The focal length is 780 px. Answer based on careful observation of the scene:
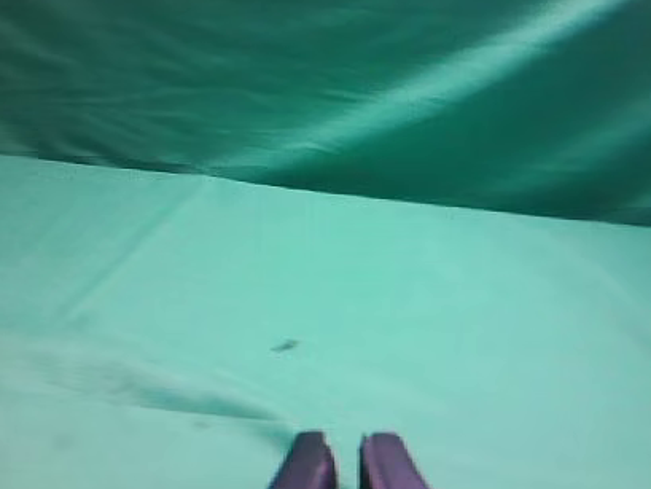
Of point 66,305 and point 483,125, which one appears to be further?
point 483,125

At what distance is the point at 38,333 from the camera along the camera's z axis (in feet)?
1.755

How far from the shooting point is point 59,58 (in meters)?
0.825

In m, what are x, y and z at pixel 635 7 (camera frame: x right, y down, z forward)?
(0.254, -0.194, 0.638)

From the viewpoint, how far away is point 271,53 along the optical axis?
75.1 cm

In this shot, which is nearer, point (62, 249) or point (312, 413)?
point (312, 413)

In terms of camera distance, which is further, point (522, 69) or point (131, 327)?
point (522, 69)

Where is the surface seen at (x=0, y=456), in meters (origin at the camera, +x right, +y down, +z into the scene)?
(-0.174, 0.114, 0.426)

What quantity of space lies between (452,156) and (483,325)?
241 mm

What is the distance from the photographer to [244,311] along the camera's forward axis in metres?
0.559

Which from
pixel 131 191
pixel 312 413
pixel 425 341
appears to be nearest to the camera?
pixel 312 413

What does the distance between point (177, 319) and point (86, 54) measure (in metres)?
0.387

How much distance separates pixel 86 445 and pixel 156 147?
456mm

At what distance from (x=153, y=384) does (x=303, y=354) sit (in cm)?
9.6

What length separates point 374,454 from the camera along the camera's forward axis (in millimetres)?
104

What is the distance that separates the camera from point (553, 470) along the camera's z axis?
1.352ft

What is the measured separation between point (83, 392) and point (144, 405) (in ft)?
0.134

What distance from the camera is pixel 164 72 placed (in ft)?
2.610

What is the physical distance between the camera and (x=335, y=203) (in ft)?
2.406

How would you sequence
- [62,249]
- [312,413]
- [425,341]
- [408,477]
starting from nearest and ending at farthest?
[408,477]
[312,413]
[425,341]
[62,249]

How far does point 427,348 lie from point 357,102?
1.008 ft

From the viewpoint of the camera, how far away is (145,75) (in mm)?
803

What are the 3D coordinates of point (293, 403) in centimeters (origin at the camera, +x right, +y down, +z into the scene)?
(-1.9, 9.5, 46.5)
